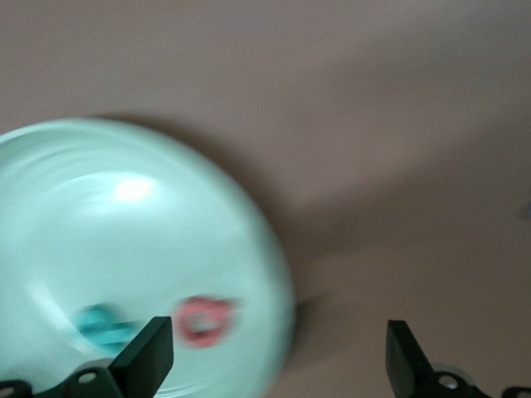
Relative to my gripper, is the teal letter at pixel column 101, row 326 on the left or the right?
left
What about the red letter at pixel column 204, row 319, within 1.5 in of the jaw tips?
No
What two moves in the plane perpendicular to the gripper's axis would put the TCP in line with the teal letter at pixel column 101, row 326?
4.5 in to the left and 0.8 in down
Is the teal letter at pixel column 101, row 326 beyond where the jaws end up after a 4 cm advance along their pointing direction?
Yes
